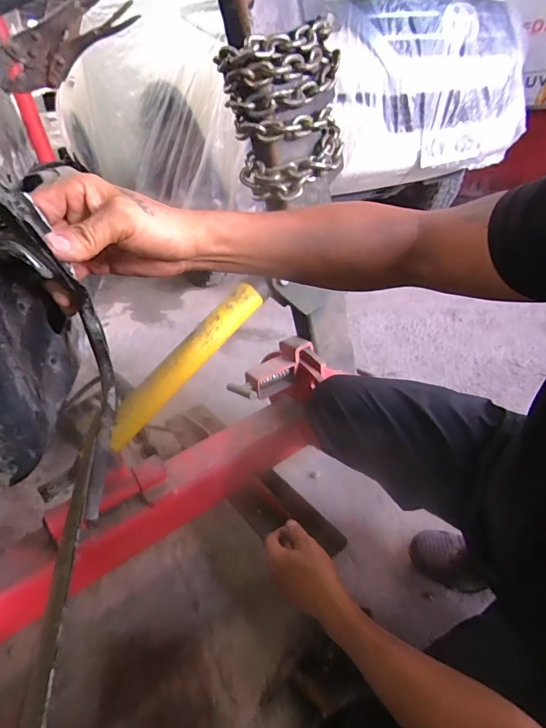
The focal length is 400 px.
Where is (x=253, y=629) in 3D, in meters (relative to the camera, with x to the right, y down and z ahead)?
(-0.035, 0.483, 0.717)

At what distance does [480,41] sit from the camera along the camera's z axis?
1.540 m

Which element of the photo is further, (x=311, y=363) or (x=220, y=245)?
(x=311, y=363)

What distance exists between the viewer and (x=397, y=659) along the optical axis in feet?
1.252

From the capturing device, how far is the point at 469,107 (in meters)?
1.601

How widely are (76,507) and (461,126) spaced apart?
1.938 m

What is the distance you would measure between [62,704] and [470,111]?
2.171 m

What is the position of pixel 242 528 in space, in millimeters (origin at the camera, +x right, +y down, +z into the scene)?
(-69, 372, 893)

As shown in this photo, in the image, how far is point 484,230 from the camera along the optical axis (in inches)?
13.02

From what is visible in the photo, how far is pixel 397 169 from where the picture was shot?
1.584m

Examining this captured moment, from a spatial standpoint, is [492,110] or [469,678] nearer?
[469,678]

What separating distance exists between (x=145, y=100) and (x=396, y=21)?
107.4 centimetres

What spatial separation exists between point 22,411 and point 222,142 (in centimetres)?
149.9

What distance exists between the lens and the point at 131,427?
2.182ft

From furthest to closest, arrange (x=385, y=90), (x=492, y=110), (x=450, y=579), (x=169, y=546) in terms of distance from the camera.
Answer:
(x=492, y=110), (x=385, y=90), (x=169, y=546), (x=450, y=579)

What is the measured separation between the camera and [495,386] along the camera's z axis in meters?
1.235

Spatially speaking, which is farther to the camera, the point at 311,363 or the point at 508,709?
the point at 311,363

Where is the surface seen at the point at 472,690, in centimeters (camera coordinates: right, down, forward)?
(18.2, 29.8, 36.0)

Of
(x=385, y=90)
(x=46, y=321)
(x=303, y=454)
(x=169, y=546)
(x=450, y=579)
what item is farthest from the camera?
(x=385, y=90)

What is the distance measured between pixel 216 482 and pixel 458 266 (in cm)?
61.0

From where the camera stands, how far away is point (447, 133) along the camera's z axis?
1.592m

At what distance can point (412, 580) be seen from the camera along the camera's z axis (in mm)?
765

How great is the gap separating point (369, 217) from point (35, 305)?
0.300 m
